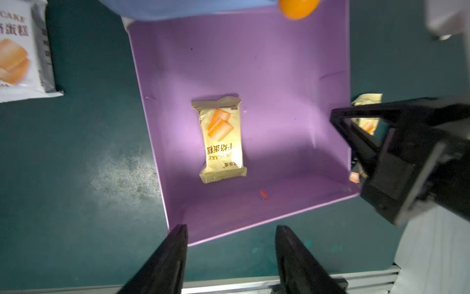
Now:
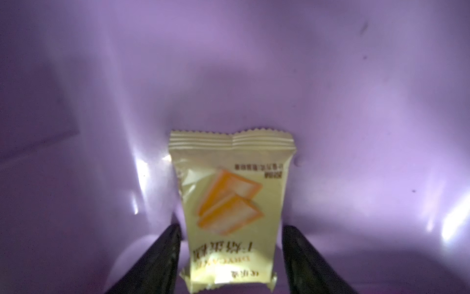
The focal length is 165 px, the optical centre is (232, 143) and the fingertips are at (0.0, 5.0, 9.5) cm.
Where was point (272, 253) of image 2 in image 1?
[241, 155]
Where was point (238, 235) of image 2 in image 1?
[225, 140]
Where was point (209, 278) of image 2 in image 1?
[214, 168]
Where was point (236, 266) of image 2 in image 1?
[226, 160]
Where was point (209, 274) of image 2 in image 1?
[214, 165]
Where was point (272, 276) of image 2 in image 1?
[244, 167]
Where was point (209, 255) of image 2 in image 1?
[213, 153]
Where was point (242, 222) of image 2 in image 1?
[226, 133]
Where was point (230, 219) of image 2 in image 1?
[221, 131]
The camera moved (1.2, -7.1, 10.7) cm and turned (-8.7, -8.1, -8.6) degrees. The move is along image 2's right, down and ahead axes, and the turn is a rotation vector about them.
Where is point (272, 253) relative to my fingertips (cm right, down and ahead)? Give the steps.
Match in image 1: (241, 155)
Lens distortion: small
With the camera's turn undone = (241, 155) rotated by (8.7, 8.1, 8.6) degrees = (265, 133)
Parallax in y = 133 − 253 = -120 px
Pixels from centre = 133 − 143 = -10 px
Depth = (focal length × move down − pixels from centre × move ahead) ÷ parallax = (165 × (-7.1) − (-10) × 10.7) ÷ (-120) = (-1171.5 − (-107)) ÷ (-120) = -1064.5 ÷ (-120) = 8.9 cm
Right of the camera ≈ 2.1 cm
Down from the camera ≈ 5.5 cm
From the fingertips = (right, down, depth) − fingertips = (2.1, 5.5, 8.9) − (0.0, 5.0, 9.5) = (2.1, 0.5, -0.6) cm
Between the fingers? maybe
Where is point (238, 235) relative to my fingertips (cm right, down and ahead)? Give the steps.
Match in image 1: (225, 140)
Lens distortion: small
With the camera's turn undone = (225, 140) rotated by (8.7, 8.1, 8.6) degrees = (251, 115)
Parallax in y = 115 − 235 = -120 px
Pixels from centre = 115 − 143 = -28 px
Depth = (focal length × move down − pixels from centre × move ahead) ÷ parallax = (165 × (-7.1) − (-28) × 10.7) ÷ (-120) = (-1171.5 − (-299.6)) ÷ (-120) = -871.9 ÷ (-120) = 7.3 cm
Right of the camera ≈ 0.3 cm
Down from the camera ≈ 3.8 cm
From the fingertips = (right, down, depth) − fingertips = (0.3, 3.8, 7.3) − (0.0, 5.0, 9.5) = (0.3, -1.2, -2.2) cm
Between the fingers? no
